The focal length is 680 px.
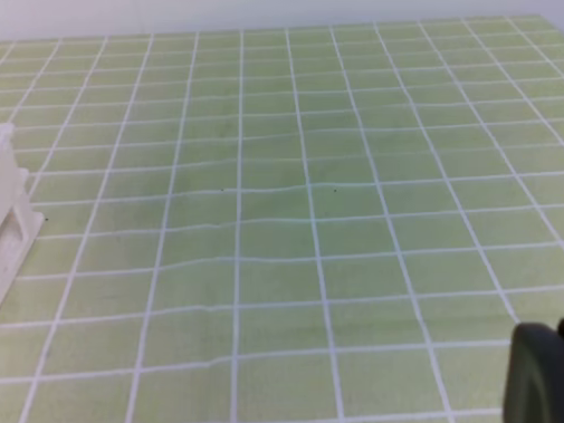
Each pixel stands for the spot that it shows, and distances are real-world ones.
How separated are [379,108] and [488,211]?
0.17 m

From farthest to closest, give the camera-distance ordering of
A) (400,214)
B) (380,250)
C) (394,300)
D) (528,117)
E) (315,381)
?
1. (528,117)
2. (400,214)
3. (380,250)
4. (394,300)
5. (315,381)

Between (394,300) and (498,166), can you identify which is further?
(498,166)

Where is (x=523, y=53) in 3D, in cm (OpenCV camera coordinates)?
(23.3, -15.3, 66.0)

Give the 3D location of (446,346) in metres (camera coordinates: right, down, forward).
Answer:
(0.080, 0.066, 0.328)

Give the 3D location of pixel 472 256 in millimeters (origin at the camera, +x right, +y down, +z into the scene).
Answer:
(110, 26, 390)

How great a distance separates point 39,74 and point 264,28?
0.788 ft

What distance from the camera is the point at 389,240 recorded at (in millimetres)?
406

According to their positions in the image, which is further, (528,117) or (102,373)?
(528,117)

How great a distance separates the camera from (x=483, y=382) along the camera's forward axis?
1.011 ft

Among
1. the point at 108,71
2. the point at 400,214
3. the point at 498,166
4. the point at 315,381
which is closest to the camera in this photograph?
the point at 315,381

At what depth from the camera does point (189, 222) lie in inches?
16.91

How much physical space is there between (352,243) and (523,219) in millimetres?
110

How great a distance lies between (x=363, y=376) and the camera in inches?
12.35

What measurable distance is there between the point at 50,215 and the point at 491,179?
294mm

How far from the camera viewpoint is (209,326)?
0.35 meters

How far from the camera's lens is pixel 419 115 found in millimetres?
552

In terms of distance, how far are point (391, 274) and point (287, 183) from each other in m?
0.12

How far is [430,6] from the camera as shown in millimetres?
751

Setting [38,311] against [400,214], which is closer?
[38,311]

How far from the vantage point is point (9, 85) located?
2.083 feet

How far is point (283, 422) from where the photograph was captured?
0.961 ft

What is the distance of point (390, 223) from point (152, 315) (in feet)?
0.52
